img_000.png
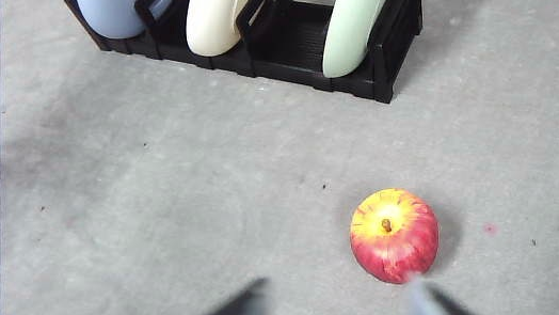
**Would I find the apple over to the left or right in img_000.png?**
right

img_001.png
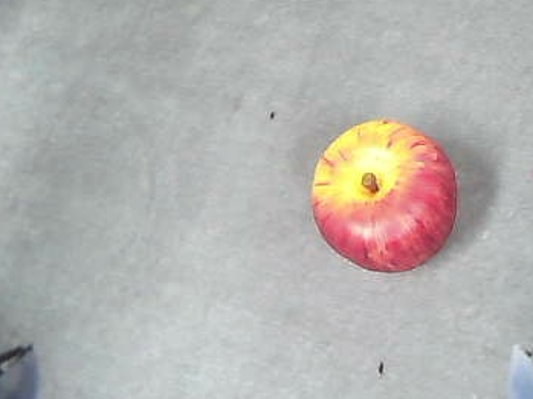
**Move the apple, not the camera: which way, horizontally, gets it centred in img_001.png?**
left

